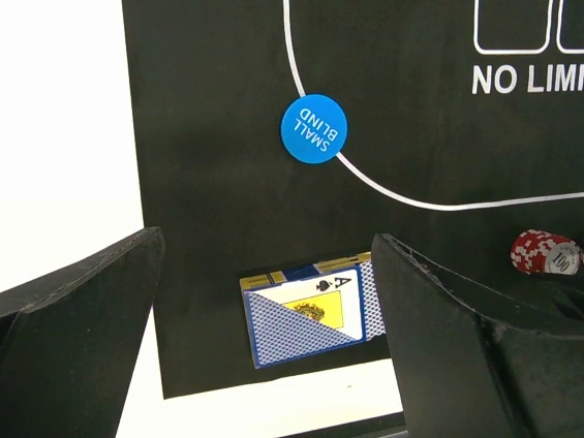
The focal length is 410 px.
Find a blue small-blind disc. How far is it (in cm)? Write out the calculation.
Location: (314, 128)
Opposite edges: (314, 94), (314, 163)
Size in the image = 163 - 94 = 69 px
Actual size ≈ 5.0 cm
Distance = focal length · actual size / size in the image = 410 · 5.0 / 69 = 29.7 cm
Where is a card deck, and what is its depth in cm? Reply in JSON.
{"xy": [307, 322], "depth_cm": 30.5}
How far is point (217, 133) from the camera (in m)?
0.29
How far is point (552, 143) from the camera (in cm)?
35.2
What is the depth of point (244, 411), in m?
0.33
